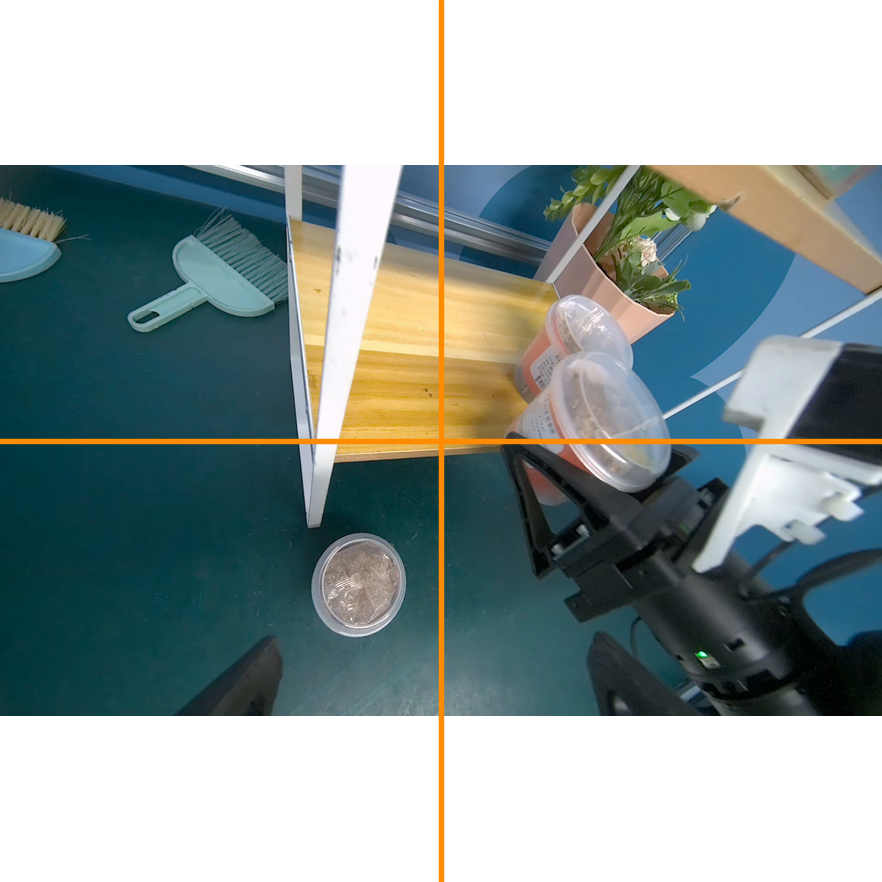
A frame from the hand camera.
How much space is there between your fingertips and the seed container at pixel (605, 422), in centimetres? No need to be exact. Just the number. 13
